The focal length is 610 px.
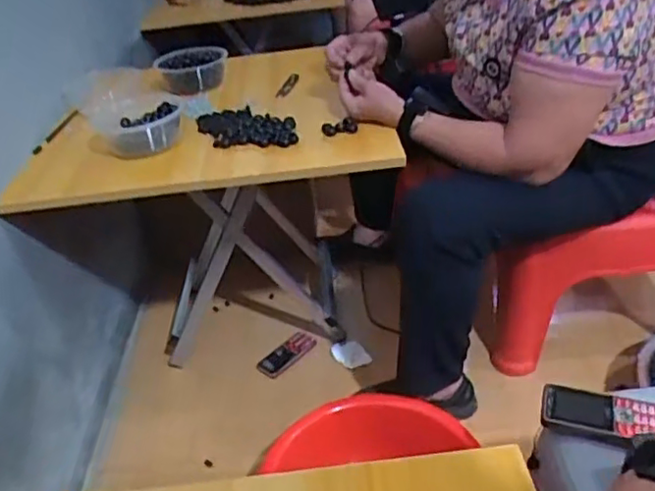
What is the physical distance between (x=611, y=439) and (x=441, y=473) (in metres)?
0.330

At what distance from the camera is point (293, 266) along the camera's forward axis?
140.4 cm

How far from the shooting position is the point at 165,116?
3.188 ft

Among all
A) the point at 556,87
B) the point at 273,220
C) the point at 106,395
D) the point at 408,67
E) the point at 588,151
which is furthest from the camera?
the point at 273,220

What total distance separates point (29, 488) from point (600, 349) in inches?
41.74

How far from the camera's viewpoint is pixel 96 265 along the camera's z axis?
5.651 ft

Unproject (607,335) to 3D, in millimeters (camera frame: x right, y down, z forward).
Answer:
(566, 182, 1245)

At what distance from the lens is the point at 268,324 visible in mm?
1392

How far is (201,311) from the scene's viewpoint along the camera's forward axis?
142.2 centimetres

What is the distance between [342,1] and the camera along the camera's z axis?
1851 millimetres

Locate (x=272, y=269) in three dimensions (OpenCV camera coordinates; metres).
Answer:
(-0.113, 0.049, 1.249)

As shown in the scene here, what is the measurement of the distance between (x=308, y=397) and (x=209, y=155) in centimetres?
52.2

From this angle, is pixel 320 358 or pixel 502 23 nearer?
pixel 502 23

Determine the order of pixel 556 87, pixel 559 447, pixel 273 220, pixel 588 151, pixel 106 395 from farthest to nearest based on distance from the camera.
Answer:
pixel 273 220 → pixel 106 395 → pixel 588 151 → pixel 556 87 → pixel 559 447

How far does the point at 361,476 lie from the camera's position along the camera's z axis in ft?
1.429

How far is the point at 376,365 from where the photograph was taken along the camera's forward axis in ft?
4.076

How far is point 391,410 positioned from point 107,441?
55.7cm

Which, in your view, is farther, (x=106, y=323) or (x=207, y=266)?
(x=207, y=266)

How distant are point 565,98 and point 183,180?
0.525 metres

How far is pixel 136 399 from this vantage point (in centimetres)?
121.4

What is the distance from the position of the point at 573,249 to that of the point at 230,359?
717 mm

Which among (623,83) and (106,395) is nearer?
(623,83)

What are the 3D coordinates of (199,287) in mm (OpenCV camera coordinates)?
(-303, 99, 1448)
